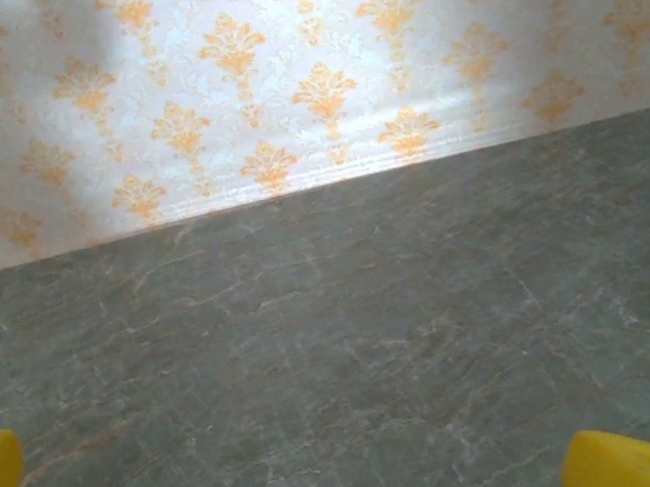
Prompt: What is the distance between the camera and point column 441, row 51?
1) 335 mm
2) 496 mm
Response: 2)

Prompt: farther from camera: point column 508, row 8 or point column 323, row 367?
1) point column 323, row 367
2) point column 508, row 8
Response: 2)

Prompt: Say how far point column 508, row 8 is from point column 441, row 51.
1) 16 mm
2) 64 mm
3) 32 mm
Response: 2)

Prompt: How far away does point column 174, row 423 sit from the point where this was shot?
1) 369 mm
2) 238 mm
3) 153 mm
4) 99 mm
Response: 1)

